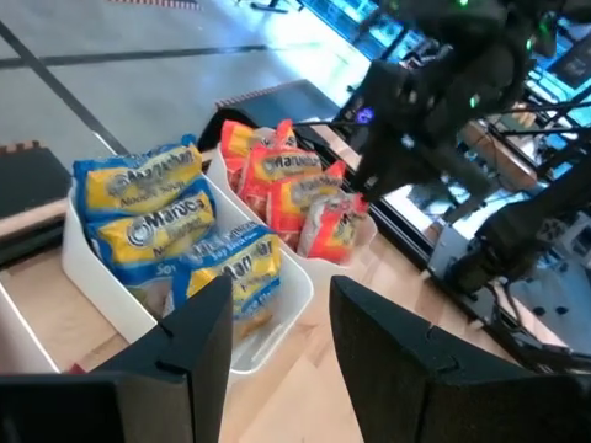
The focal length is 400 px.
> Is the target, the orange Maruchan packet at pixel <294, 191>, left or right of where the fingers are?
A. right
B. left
A.
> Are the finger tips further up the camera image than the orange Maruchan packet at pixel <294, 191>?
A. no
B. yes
A.
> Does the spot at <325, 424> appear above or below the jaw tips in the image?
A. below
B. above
A.
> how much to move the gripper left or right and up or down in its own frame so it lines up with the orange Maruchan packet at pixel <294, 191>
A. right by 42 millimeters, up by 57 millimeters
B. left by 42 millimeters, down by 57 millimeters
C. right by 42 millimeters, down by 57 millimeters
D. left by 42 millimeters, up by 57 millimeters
C.
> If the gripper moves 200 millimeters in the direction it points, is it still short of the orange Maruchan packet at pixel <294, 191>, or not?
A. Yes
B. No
A.
